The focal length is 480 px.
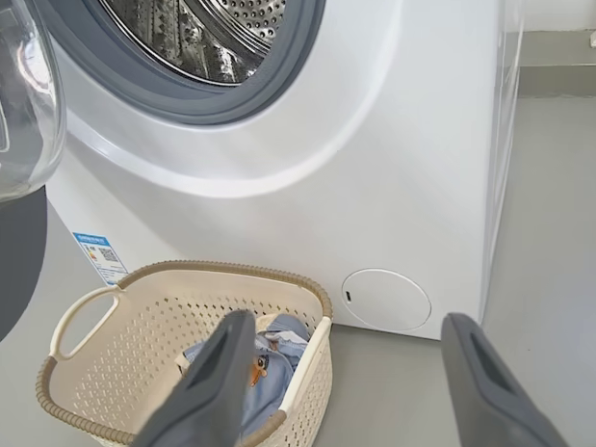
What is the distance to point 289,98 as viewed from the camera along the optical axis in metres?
0.44

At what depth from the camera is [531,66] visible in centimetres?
93.6

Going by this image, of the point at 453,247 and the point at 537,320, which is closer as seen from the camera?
the point at 453,247

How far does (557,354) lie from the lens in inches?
20.07

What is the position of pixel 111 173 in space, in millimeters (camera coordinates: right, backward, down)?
(-220, -583, -59)

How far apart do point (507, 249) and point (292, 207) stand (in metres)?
0.34

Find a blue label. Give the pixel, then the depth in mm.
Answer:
(102,256), 717 mm

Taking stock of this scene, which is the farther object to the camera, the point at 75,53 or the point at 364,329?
the point at 364,329

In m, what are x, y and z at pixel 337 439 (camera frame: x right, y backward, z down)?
(0.041, -0.490, 0.227)

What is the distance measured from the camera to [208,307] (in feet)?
2.00

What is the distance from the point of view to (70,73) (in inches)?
20.47

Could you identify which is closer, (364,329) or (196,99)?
(196,99)

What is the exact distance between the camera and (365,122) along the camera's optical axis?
402 mm

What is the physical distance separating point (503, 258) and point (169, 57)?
0.50 m

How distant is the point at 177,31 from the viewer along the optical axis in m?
0.56

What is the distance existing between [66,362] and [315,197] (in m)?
0.31

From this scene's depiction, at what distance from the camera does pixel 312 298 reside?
1.673 feet

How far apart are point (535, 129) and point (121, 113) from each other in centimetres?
76.4
